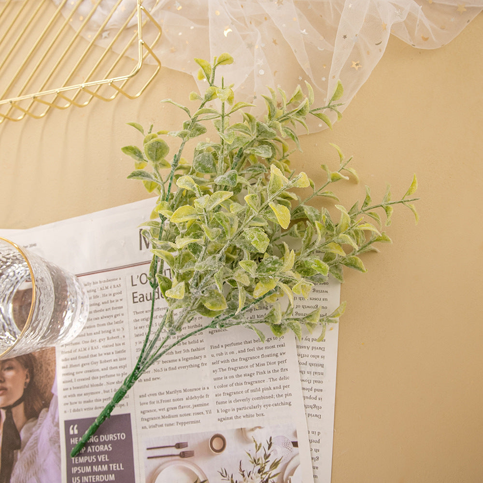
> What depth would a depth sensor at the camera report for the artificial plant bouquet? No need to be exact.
About 428 mm
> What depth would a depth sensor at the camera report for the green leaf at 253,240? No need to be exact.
About 386 mm
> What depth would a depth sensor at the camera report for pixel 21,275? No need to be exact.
About 536 mm
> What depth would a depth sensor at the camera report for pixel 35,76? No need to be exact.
About 605 mm
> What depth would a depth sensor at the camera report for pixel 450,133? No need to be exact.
About 521 mm
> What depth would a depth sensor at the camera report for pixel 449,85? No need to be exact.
About 525 mm
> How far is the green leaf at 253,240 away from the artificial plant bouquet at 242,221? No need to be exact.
About 44 mm
